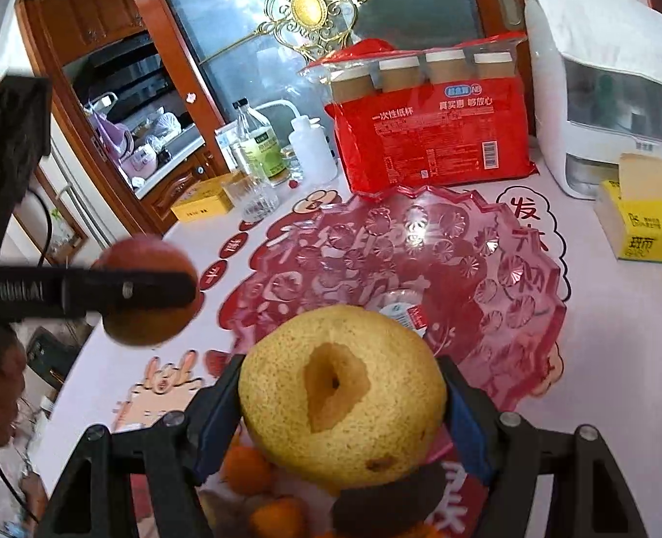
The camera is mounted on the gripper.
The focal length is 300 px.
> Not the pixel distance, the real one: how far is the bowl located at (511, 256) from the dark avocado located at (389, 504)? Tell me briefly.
About 21.3 cm.
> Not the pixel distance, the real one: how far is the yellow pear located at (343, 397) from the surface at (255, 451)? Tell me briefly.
About 17.2 cm.
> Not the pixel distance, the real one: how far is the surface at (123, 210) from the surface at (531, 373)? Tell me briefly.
About 146.7 cm.
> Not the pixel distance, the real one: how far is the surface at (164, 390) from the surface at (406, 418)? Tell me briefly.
About 35.0 cm.
